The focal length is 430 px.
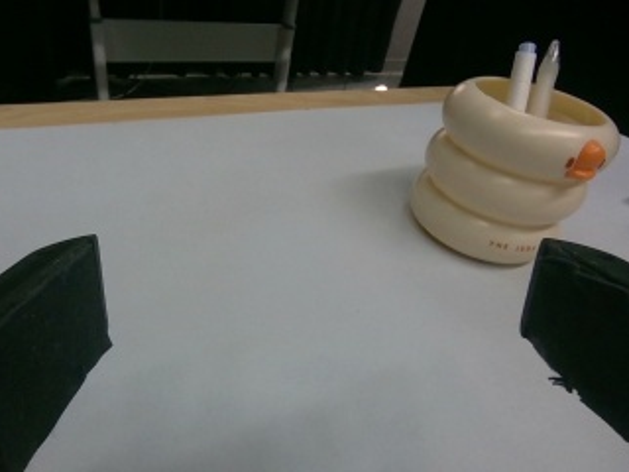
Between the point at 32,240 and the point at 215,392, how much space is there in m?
0.145

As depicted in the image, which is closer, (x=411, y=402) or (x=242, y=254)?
(x=411, y=402)

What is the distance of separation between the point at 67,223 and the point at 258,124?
0.214 m

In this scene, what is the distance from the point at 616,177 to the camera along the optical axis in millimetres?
468

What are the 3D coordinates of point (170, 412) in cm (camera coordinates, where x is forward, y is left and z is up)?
(17.3, 6.1, -7.4)

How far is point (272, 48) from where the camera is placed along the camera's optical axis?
180.8cm

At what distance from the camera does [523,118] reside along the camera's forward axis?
0.249 meters

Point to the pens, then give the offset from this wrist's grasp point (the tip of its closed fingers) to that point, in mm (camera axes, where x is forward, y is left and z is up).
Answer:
[521, 79], offset (184, -139, 112)

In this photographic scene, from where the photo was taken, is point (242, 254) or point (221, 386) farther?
point (242, 254)

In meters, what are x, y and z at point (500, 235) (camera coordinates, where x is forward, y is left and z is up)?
(0.281, -0.116, 0.001)

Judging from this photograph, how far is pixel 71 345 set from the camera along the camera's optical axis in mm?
72

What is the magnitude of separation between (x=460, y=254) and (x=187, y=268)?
7.25 inches

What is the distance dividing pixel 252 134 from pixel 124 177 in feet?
0.437

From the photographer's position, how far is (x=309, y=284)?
0.251 metres

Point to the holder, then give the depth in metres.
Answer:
(510, 183), 0.263 metres

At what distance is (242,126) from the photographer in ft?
1.313

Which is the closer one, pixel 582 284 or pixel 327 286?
pixel 582 284

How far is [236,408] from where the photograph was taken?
0.596 feet

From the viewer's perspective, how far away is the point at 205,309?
0.722 feet
